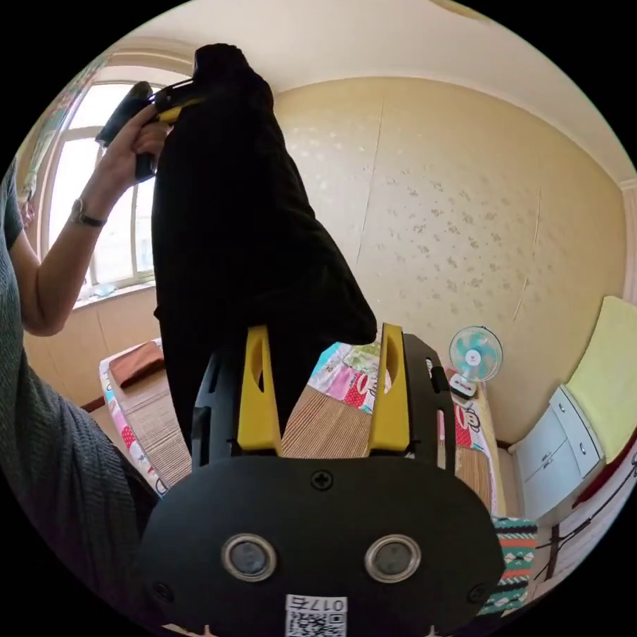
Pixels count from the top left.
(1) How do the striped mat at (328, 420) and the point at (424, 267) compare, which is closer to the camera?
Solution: striped mat at (328, 420)
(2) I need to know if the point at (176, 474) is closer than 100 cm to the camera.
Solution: yes
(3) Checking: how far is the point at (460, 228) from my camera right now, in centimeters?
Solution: 116.8
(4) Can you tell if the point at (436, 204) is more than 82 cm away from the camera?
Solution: yes
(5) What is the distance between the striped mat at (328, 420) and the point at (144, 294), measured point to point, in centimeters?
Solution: 181.3
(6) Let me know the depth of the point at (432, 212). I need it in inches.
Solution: 48.5
